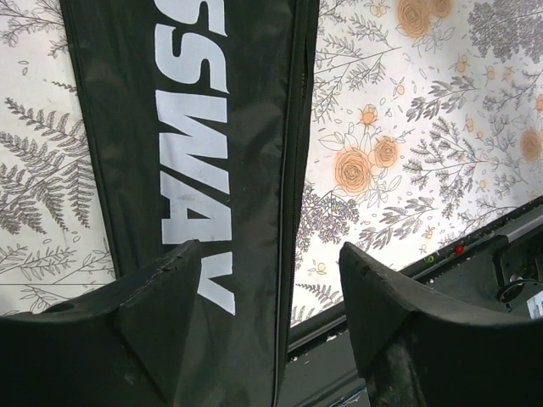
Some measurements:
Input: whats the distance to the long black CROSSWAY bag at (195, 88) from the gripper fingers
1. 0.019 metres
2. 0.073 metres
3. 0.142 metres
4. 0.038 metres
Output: 3
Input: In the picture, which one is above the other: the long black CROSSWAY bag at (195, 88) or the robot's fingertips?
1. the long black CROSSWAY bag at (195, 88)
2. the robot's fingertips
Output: 1
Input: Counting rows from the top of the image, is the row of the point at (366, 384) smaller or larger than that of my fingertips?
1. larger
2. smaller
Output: 1
